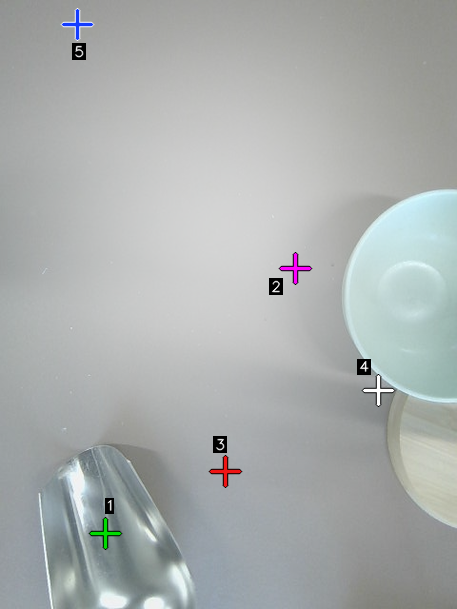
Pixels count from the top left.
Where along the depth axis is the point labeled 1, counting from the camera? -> It's roughly 31.8 centimeters from the lens.
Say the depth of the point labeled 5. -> Depth: 33.7 centimeters.
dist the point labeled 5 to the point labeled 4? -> Roughly 36.7 centimeters in a straight line.
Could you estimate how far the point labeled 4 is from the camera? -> Somewhere near 34.3 centimeters.
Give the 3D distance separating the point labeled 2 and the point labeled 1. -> Looks like 24.1 centimeters.
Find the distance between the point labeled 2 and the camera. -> 34.1 centimeters or so.
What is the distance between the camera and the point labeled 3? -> The point labeled 3 sits about 34.1 centimeters away.
